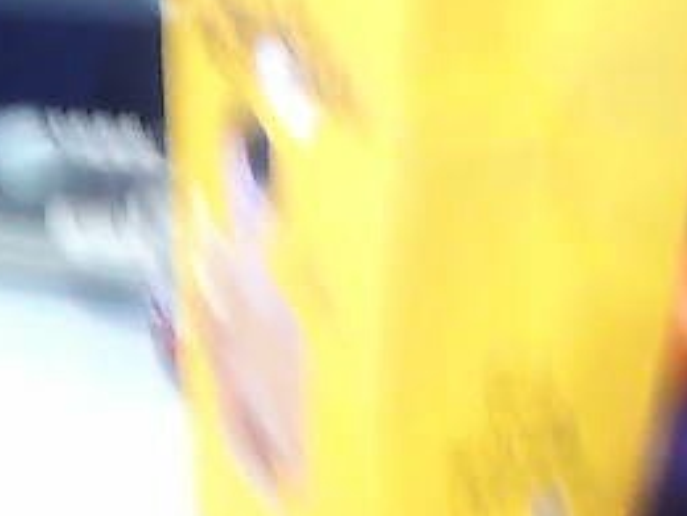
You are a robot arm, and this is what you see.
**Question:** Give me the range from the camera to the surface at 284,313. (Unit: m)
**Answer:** It's about 0.38 m away.

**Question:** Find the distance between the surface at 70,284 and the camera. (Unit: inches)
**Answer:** That's 28 in.

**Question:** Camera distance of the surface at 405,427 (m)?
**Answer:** The depth is 0.34 m.

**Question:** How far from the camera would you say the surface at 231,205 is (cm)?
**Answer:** Maybe 40 cm.

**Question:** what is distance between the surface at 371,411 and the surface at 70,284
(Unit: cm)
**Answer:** Somewhere around 40 cm.

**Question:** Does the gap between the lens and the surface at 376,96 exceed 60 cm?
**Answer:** no

